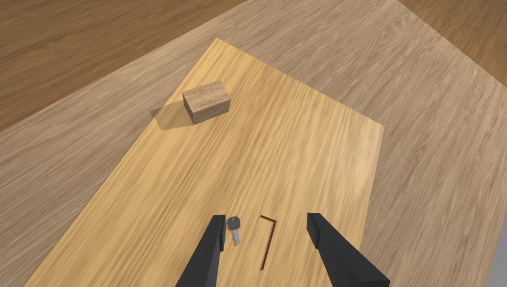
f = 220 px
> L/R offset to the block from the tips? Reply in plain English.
Laterally, the block lies away from the gripper tips by 7.9cm to the left.
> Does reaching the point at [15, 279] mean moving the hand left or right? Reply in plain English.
The lateral correction needed for the point at [15, 279] is to the left.
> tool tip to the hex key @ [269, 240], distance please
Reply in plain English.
Measured from the fingertips, the hex key @ [269, 240] is 23.1cm away.
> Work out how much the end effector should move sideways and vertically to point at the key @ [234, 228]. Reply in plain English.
The horizontal and vertical correction to target the key @ [234, 228] is 3.2cm to the left and 12.6cm down.
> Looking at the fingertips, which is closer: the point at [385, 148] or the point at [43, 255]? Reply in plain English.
Comparing the point at [385, 148] with the point at [43, 255], the fingertips are nearer to the point at [43, 255].
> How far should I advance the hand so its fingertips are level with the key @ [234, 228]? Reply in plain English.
For the fingertips to be even with the key @ [234, 228], the arm must advance 17.8cm.
